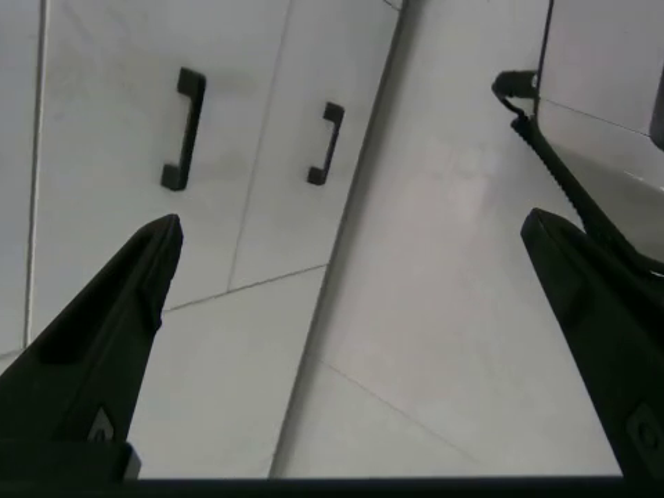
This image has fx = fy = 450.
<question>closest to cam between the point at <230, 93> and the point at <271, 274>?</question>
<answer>point at <230, 93></answer>
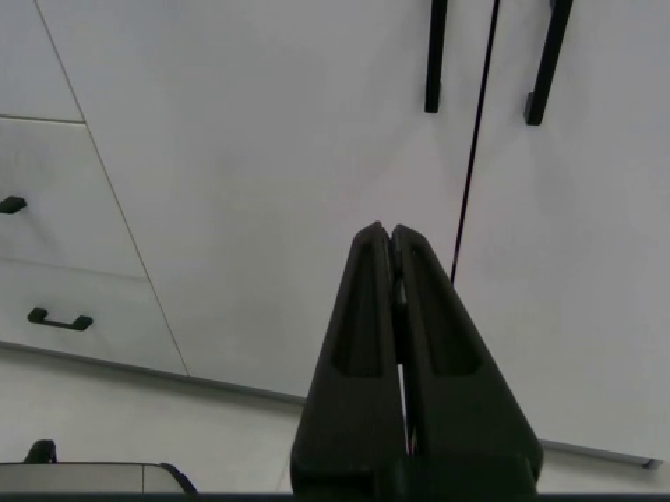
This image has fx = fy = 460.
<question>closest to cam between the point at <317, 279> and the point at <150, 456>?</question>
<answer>point at <317, 279></answer>
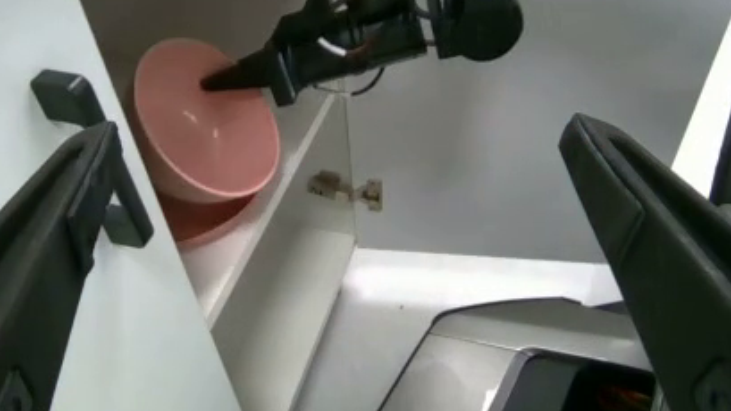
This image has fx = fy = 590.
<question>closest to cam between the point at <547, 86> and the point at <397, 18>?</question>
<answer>point at <397, 18></answer>
